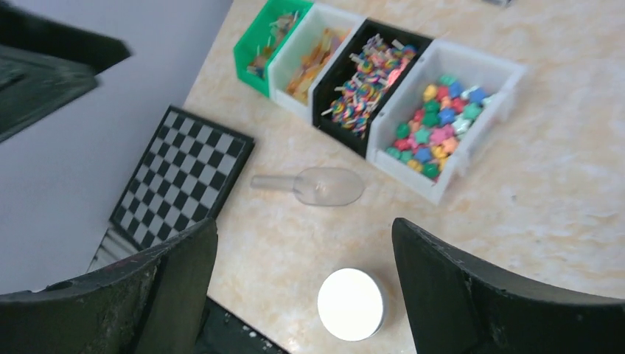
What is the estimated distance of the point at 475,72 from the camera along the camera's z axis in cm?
40.6

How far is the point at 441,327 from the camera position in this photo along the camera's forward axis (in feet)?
0.30

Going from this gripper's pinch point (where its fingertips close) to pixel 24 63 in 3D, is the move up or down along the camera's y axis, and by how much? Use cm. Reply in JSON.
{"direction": "up", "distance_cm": 7.3}

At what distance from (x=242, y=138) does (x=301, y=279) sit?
0.29 metres

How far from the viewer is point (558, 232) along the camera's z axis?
0.36 m

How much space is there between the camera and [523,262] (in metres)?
0.36

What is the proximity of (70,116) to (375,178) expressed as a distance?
0.63 meters

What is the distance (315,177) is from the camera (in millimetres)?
536

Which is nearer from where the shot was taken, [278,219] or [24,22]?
[24,22]

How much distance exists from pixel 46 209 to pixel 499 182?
83.5 cm

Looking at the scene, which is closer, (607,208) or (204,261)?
(204,261)

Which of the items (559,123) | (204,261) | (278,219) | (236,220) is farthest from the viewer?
(236,220)

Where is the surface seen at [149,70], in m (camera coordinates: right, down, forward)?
(-0.390, -0.259, 0.754)

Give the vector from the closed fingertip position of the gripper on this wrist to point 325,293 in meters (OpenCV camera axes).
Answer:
(0.019, 0.120, 0.241)

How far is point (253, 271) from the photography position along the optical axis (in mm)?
536

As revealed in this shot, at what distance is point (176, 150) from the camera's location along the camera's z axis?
712 millimetres

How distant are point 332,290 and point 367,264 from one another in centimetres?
8.2

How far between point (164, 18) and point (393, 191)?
0.68 m

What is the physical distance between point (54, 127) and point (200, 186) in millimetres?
318

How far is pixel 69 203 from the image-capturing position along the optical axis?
0.69m

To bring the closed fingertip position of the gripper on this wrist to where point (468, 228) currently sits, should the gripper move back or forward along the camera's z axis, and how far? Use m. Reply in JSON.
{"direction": "forward", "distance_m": 0.252}

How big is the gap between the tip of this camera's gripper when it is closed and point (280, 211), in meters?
0.40

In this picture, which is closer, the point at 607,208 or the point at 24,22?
the point at 24,22

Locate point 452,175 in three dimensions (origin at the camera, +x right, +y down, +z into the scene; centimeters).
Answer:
(16.3, -0.5, 37.1)

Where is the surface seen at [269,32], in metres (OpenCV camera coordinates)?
(-0.089, -0.299, 0.649)

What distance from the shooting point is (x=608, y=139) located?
361 mm

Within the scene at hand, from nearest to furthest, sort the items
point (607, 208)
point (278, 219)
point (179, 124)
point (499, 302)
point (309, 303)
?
point (499, 302), point (607, 208), point (309, 303), point (278, 219), point (179, 124)
